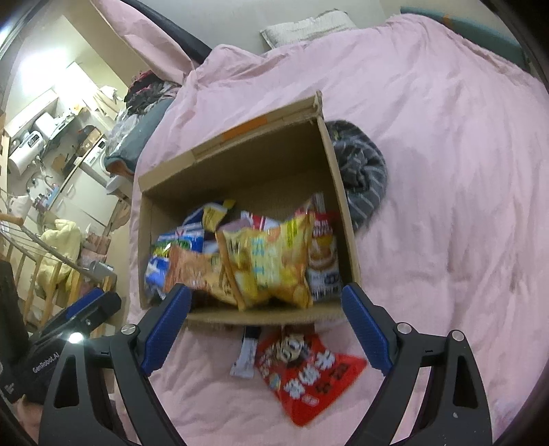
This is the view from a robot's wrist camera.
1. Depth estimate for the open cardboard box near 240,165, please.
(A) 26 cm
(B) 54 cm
A
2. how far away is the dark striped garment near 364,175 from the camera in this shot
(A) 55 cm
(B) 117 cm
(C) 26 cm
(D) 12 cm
C
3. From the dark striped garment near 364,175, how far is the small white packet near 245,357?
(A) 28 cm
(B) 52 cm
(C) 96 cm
A
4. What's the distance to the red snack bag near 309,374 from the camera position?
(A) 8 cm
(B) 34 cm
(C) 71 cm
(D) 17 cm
D
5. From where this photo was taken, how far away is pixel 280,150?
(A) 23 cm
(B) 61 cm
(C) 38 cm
A
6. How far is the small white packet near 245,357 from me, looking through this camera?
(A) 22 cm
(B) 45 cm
A
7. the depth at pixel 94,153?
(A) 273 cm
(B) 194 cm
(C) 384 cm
B
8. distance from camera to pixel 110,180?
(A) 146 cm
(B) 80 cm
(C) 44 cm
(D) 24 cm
B
